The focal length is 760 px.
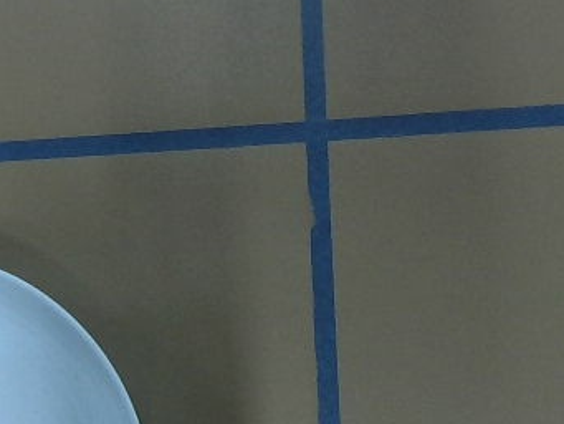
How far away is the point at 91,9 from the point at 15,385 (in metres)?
0.19

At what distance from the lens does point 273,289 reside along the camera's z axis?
0.36 m

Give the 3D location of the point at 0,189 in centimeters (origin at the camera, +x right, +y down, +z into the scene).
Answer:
(-14.1, -1.2, 37.3)

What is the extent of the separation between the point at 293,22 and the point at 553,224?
0.15 m

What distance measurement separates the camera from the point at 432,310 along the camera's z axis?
362 mm

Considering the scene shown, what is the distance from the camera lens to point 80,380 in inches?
13.86

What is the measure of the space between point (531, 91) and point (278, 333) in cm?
16.1

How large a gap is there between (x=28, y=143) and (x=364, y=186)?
16.7 centimetres

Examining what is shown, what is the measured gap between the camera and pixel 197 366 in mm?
364

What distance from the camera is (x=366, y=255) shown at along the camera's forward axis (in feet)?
1.20

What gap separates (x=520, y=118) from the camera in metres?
0.37

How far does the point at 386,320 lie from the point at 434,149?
0.270 ft

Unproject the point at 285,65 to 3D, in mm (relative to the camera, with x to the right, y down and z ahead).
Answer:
(1, -70, 373)

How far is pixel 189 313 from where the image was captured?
36.6 cm

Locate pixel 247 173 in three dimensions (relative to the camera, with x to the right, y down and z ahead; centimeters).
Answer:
(-1.7, -1.9, 36.9)

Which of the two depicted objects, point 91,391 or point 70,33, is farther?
point 70,33

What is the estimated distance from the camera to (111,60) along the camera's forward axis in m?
0.38

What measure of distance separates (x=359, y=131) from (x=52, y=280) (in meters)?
0.17

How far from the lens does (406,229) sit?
36.5cm
